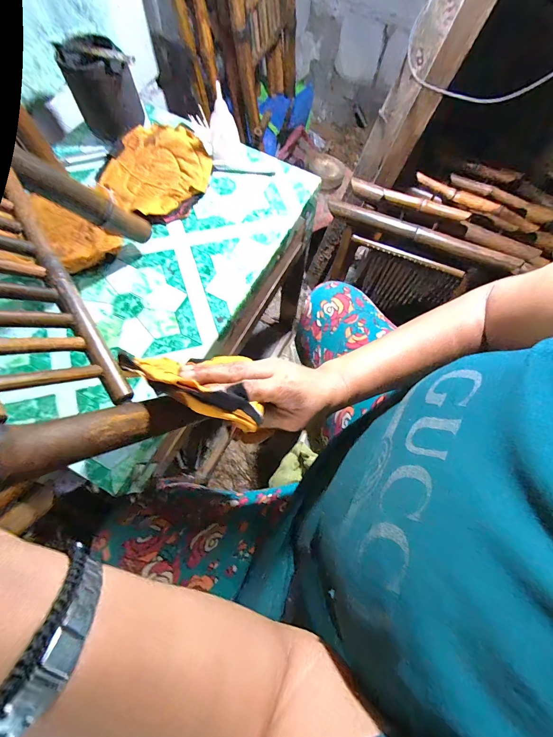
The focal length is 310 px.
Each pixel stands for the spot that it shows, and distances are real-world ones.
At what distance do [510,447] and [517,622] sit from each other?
8.5cm

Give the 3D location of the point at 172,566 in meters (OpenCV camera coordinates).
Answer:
(-0.125, 0.238, 0.376)

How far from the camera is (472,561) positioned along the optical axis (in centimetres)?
15.0

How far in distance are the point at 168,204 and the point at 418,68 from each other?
45.9 cm

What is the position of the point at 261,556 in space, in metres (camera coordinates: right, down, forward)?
(-0.018, 0.231, 0.386)

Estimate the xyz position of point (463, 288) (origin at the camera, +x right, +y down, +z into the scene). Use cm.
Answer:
(36.7, -15.8, 61.4)

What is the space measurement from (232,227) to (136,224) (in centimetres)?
13.4

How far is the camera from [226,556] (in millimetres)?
383

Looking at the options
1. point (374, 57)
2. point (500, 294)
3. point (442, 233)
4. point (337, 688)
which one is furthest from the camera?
point (374, 57)

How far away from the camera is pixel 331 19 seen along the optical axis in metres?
1.16

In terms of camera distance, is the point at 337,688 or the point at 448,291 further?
the point at 448,291

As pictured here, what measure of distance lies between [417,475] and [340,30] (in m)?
1.66

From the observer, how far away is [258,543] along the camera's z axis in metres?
0.40

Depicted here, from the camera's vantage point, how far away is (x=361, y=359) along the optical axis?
0.35 m

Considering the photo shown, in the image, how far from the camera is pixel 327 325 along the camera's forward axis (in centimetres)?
51.3

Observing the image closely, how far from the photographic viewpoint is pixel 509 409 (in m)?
0.19

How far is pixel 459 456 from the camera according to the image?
7.78 inches

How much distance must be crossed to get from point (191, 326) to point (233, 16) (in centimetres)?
63.7

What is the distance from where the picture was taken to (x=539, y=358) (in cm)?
20.2

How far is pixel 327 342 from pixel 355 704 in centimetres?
40.9

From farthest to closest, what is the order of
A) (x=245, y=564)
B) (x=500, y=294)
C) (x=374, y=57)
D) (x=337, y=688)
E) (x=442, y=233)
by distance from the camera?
(x=374, y=57) > (x=442, y=233) > (x=245, y=564) > (x=500, y=294) > (x=337, y=688)

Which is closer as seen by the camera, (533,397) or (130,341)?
(533,397)

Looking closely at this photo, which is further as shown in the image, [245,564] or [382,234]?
[382,234]
